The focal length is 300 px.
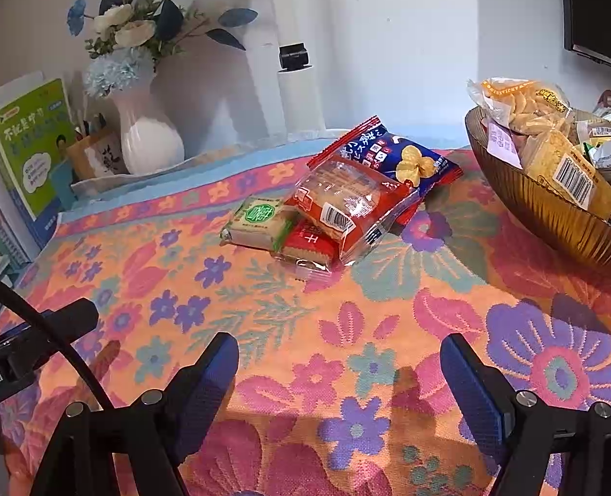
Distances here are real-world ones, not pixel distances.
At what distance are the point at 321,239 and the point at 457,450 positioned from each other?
15.7 cm

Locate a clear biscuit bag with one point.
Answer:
[351, 208]

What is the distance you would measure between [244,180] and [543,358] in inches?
11.91

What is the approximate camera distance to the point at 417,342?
14.6 cm

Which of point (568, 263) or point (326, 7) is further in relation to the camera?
point (326, 7)

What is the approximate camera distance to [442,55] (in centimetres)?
32.5

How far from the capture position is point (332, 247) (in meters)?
0.20

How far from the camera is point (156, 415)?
0.210ft

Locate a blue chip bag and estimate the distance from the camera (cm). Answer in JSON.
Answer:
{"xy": [395, 156], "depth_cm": 22.5}

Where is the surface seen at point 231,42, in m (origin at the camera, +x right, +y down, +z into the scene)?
(-0.110, -0.283, 0.332)

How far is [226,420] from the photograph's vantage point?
0.431 feet

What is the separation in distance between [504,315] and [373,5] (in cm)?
39.6

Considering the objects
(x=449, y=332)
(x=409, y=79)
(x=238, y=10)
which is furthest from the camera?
(x=409, y=79)

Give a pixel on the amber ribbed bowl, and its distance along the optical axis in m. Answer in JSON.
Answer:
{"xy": [567, 223], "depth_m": 0.114}

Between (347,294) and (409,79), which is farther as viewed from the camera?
(409,79)

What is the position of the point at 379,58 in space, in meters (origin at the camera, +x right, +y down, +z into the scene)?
(0.096, -0.264, 0.344)

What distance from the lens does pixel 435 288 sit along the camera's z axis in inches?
6.66

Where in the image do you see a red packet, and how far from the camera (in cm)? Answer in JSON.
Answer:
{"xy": [308, 242], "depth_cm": 20.8}

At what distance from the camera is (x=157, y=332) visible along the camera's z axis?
18.6 centimetres

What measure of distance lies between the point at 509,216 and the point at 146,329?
0.30 m

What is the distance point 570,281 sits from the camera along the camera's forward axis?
14.0 centimetres
